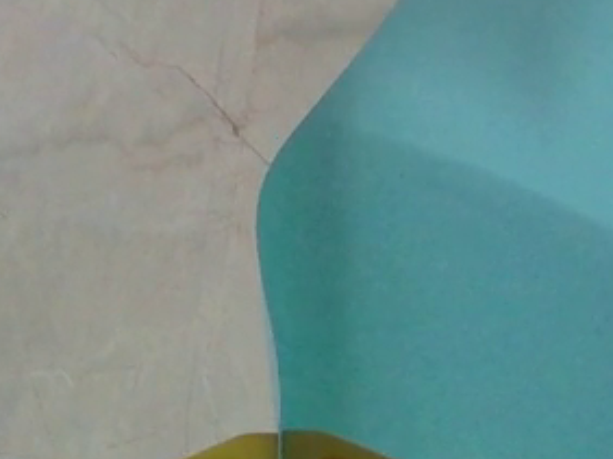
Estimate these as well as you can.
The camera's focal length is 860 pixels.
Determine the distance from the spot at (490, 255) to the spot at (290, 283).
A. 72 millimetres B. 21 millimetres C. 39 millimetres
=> C
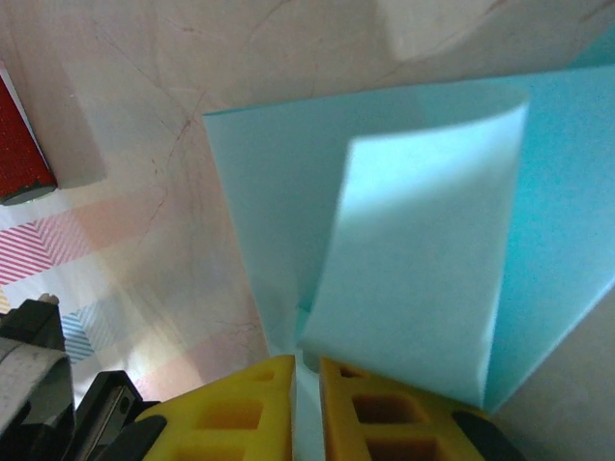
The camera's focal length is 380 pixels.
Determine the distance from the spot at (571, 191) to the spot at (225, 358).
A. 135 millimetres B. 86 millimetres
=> A
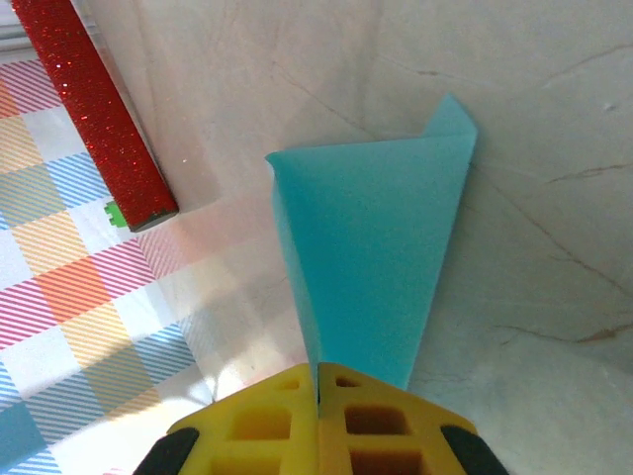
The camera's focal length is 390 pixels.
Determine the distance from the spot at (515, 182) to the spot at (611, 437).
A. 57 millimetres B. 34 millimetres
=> A
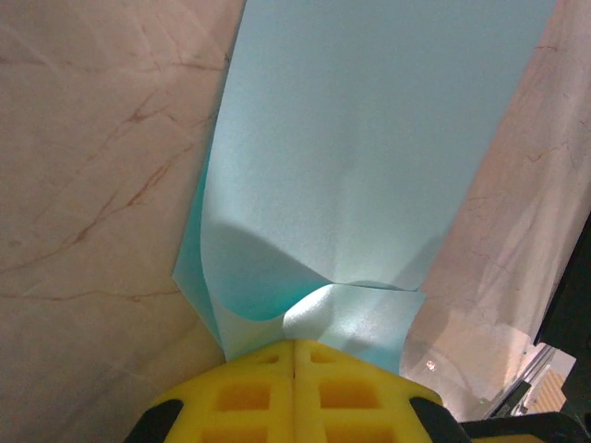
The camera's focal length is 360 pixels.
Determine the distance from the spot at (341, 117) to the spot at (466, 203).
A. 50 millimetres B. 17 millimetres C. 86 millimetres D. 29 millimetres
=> C
